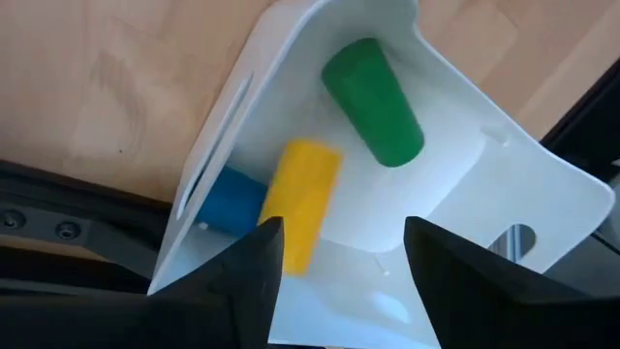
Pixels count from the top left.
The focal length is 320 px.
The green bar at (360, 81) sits 0.150 m from the camera.
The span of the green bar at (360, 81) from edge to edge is 0.029 m.
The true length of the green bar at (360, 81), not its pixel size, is 0.069 m.
